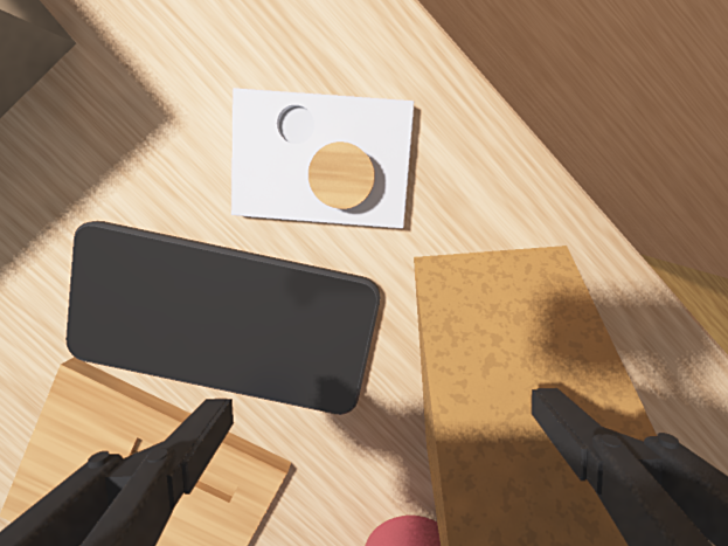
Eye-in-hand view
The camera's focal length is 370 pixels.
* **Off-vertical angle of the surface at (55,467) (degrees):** 90
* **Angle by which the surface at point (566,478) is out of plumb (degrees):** 41
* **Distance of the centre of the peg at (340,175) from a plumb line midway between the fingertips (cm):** 8.3
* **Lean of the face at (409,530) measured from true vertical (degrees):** 4
